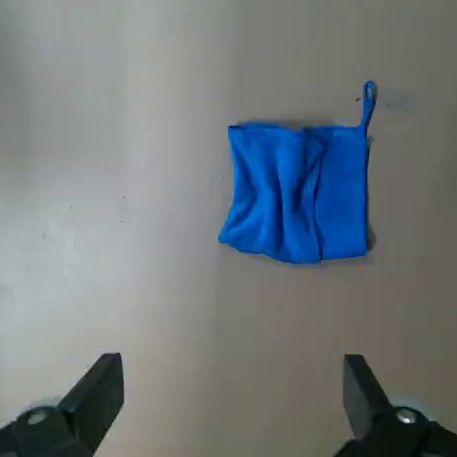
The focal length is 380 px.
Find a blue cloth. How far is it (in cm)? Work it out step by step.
Location: (299, 206)
Opposite edges: (233, 166), (365, 174)
Size in pixels = √((365 - 233)² + (174 - 166)²) = 132 px
Actual size ≈ 14.1 cm
Depth = focal length · actual size / size in pixels = 380 · 14.1 / 132 = 40.6 cm
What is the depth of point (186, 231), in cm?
43.0
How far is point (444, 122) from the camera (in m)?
0.389
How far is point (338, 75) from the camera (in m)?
0.382
